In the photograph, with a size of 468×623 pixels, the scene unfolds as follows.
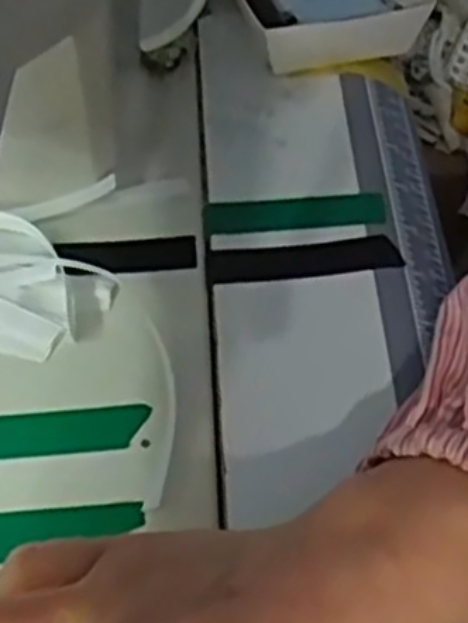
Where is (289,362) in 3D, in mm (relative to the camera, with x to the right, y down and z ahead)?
(21, 19, 355)

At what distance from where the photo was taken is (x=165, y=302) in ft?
1.22

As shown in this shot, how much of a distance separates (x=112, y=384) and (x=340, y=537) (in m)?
0.12

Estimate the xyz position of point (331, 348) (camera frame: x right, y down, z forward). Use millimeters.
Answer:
(38, 14, 358)

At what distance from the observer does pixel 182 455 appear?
1.095ft

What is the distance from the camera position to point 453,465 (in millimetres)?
274

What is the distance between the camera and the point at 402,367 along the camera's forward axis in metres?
0.35

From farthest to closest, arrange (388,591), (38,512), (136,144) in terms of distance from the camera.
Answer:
1. (136,144)
2. (38,512)
3. (388,591)

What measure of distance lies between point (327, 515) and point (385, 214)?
0.16 metres

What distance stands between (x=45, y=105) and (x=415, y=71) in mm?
417

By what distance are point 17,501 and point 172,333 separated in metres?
0.08

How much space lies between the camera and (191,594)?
0.853 feet

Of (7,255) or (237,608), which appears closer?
(237,608)

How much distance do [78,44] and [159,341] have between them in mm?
115

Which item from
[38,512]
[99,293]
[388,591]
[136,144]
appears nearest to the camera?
[388,591]

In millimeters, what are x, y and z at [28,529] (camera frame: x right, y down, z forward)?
(-68, 72, 321)

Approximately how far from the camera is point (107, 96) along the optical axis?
36.8cm

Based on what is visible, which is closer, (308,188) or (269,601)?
(269,601)

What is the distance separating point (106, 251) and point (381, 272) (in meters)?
0.11

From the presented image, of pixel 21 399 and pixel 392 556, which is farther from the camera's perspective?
pixel 21 399

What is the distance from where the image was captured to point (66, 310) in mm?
367

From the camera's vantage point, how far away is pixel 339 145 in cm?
41.8

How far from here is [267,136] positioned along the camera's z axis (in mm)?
425
